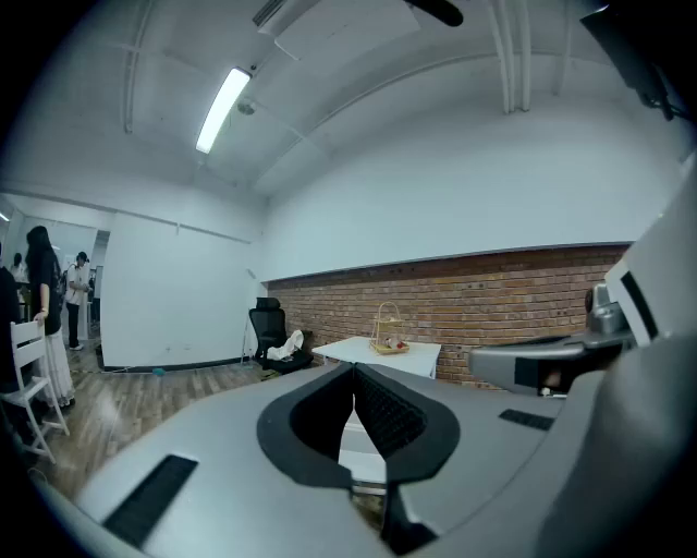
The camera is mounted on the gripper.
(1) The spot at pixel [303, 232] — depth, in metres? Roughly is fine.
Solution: 2.08 metres.
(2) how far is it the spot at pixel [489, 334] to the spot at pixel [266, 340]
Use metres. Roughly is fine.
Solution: 2.05 metres.
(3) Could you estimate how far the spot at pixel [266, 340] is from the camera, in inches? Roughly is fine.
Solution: 64 inches.
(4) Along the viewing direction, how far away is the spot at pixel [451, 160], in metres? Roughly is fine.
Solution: 1.08 metres.
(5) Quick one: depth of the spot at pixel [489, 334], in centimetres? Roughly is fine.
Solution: 97 centimetres.
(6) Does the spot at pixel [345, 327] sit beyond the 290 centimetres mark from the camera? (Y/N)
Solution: N.
